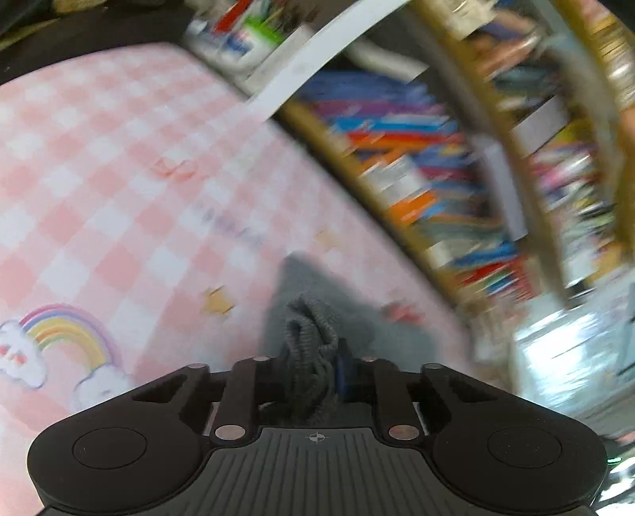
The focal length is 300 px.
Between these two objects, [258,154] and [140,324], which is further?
[258,154]

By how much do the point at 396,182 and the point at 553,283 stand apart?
0.646 metres

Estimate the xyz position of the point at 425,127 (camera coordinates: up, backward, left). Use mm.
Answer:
(273, -480, -198)

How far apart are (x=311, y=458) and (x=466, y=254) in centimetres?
72.3

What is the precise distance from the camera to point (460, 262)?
687 mm

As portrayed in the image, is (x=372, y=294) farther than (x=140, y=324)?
Yes

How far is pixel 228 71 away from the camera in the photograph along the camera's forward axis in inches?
16.42

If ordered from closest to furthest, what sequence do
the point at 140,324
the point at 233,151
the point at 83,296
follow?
the point at 83,296
the point at 140,324
the point at 233,151

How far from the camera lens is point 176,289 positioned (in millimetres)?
184

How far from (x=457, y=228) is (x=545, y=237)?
0.263 metres

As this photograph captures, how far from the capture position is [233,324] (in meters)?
0.208

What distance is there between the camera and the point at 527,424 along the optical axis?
0.053 metres

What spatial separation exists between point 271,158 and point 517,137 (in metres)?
0.424

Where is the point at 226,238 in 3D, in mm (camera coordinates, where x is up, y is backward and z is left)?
(30, -243, 78)

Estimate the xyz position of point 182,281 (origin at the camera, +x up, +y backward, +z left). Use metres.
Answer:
(-0.005, -0.190, 0.094)

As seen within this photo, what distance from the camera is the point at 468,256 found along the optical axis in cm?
67.1

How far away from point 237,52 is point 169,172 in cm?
33.2

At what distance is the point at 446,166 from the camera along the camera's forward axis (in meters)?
0.524

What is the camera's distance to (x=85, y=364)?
0.116 m

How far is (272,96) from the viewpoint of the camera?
396mm

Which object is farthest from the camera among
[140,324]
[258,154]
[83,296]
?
[258,154]

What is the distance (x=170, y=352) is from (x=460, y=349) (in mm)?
624

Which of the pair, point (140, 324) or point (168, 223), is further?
point (168, 223)
